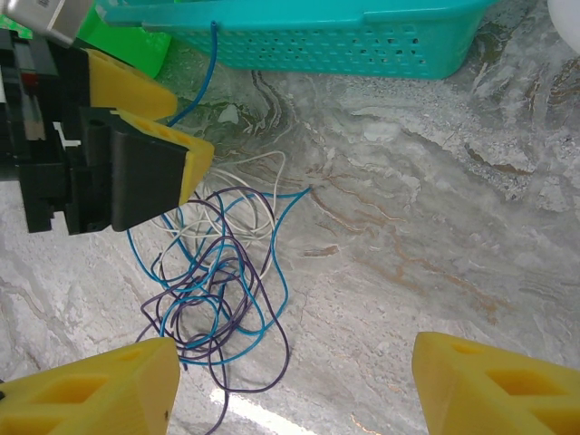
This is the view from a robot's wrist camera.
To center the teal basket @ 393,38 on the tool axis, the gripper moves 53 mm right and 78 mm up.
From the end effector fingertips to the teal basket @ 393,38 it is 166 mm.
